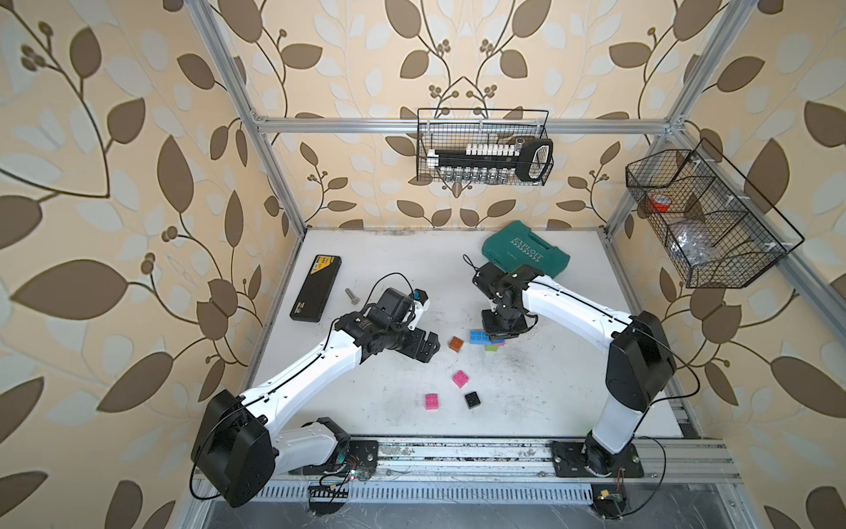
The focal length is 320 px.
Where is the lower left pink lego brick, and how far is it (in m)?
(432, 400), 0.825 m
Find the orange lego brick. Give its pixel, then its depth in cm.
(455, 343), 93.0 cm
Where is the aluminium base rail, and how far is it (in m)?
(399, 456), 0.765 m
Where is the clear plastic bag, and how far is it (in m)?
(693, 245), 0.711 m
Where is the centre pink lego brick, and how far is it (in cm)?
(460, 378), 87.0 cm
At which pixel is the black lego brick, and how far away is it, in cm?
(472, 399), 82.8 cm
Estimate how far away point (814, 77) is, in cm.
60.8
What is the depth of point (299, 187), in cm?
112.9
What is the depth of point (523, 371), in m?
0.892
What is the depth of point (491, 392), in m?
0.858
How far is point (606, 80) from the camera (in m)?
0.843
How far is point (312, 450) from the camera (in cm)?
58.4
